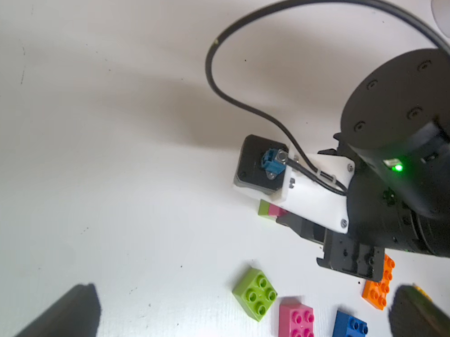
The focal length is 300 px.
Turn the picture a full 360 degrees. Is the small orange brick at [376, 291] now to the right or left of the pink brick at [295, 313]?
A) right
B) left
A

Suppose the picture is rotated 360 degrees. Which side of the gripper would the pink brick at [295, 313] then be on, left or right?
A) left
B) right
B

